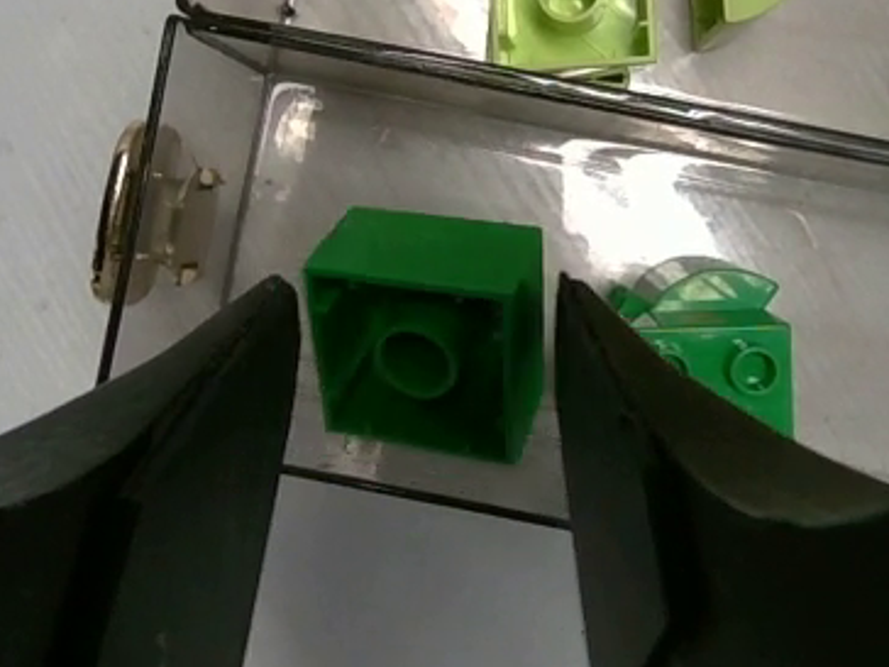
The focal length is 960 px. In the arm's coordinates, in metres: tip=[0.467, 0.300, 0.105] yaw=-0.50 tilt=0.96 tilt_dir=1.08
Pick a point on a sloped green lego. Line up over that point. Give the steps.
Sloped green lego: pixel (423, 304)
Going straight down, the gripper lands at: (424, 301)
Gap right in the picture ~ 0.000 m
Gap up in the picture ~ -0.001 m
Picture right, in the arm's axes = (cos(yaw), sin(yaw)) = (cos(-0.50), sin(-0.50)) = (0.878, -0.479)
Picture up, in the arm's axes = (-sin(yaw), cos(yaw)) = (0.479, 0.878)
Move = gap right * picture right + gap up * picture up = 0.000 * (0.878, -0.479) + (-0.001) * (0.479, 0.878) = (0.000, -0.001) m
Goal = tip + move = (0.467, 0.300) + (0.000, -0.001) = (0.467, 0.299) m
Distance to move = sqrt(0.000**2 + (-0.001)**2) = 0.001 m
Already lined up (within 0.02 m)? 0.001 < 0.02, so yes
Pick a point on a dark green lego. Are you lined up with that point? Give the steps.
Dark green lego: pixel (699, 309)
Going straight down, the gripper lands at: (424, 301)
Gap right in the picture ~ 0.053 m
Gap up in the picture ~ -0.003 m
Picture right, in the arm's axes = (cos(yaw), sin(yaw)) = (cos(-0.50), sin(-0.50)) = (0.878, -0.479)
Picture up, in the arm's axes = (-sin(yaw), cos(yaw)) = (0.479, 0.878)
Move = gap right * picture right + gap up * picture up = 0.053 * (0.878, -0.479) + (-0.003) * (0.479, 0.878) = (0.045, -0.028) m
Goal = tip + move = (0.467, 0.300) + (0.045, -0.028) = (0.512, 0.272) m
Distance to move = sqrt(0.045**2 + (-0.028)**2) = 0.053 m
Lined up (within 0.02 m)? 0.053 >= 0.02, so no
